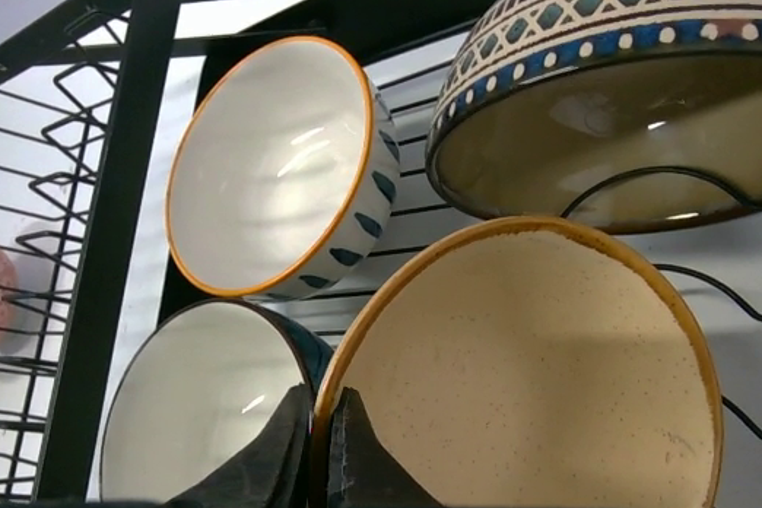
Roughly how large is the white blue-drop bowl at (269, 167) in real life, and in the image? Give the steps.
Actual span ≈ 11.0 cm
Edge pixels: (274, 298), (293, 37)
Apparent span = sqrt((293 - 274)^2 + (298 - 37)^2) = 262 px
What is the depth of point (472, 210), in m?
0.207
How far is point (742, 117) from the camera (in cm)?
17.5
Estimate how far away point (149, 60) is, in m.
0.220
